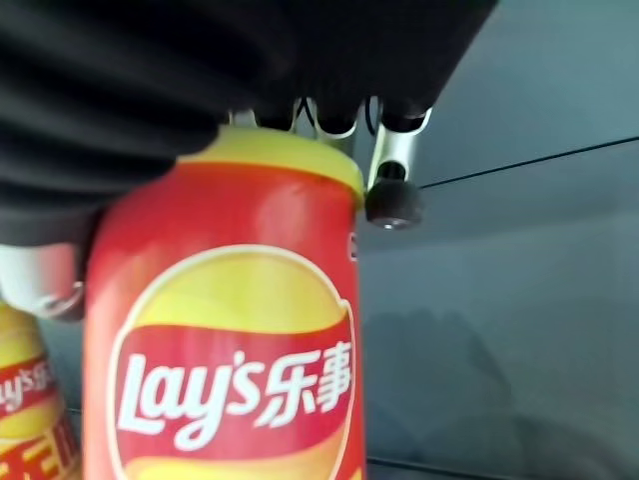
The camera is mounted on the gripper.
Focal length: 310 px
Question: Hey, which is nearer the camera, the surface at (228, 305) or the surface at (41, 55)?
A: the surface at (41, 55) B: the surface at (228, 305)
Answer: A

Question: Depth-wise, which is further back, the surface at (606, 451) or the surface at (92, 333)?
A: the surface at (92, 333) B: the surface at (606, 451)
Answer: B

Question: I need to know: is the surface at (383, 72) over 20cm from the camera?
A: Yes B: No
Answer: B

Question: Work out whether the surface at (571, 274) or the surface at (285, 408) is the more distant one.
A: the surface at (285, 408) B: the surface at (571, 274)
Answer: B

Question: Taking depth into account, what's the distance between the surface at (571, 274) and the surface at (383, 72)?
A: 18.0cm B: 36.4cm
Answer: A

